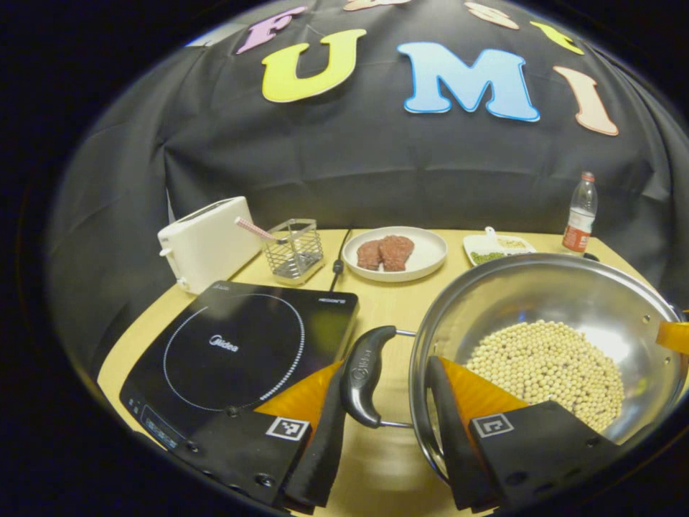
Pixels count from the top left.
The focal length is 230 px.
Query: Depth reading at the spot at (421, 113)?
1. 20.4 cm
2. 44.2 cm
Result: 2.
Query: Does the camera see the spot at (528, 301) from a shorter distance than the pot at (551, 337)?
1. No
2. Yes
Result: 1.
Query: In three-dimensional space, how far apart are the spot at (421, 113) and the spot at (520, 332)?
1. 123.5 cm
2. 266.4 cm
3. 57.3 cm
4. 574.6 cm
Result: 3.
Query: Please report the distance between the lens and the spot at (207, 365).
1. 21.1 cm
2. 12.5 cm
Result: 1.
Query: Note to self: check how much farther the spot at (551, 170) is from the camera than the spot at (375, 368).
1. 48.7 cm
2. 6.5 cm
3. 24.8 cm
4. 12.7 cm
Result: 3.
